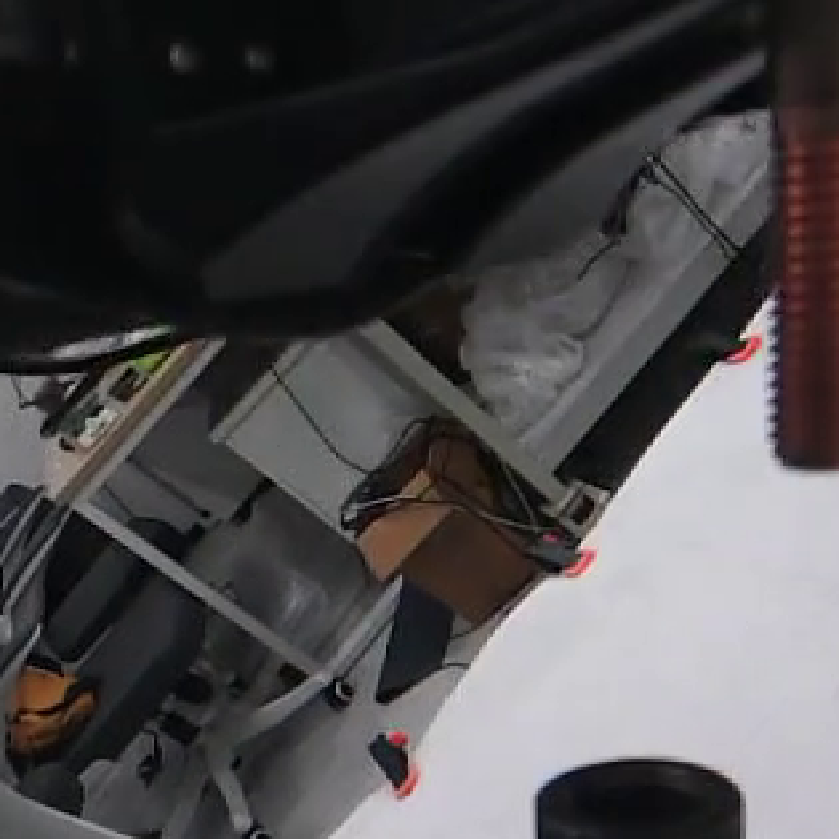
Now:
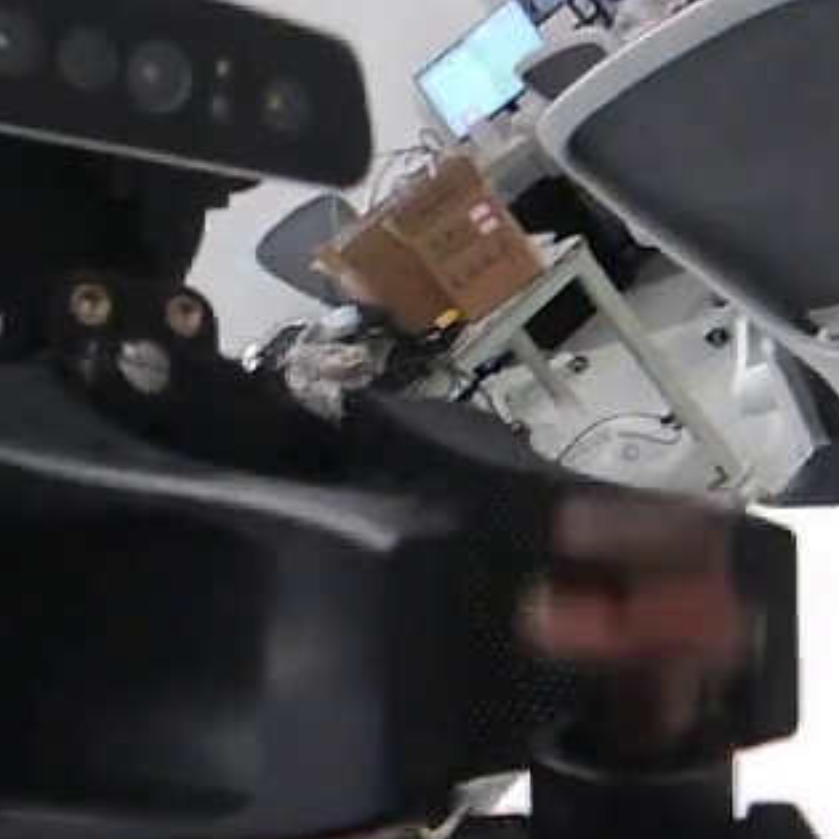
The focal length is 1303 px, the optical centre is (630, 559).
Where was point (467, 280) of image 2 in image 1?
out of view
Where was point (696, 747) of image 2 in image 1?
moved
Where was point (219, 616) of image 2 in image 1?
moved
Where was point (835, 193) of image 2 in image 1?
out of view
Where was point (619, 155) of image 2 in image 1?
out of view
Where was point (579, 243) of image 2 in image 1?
out of view
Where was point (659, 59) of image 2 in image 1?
out of view
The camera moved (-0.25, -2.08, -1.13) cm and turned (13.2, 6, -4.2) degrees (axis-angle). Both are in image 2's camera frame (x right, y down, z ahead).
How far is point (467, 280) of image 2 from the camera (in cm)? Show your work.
Same point in image 1: out of view, so can't triangulate
Estimated depth ≈ 213.2 cm
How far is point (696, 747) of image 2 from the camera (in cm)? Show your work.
Same point in image 1: it moved, so can't triangulate
Estimated depth ≈ 10.6 cm
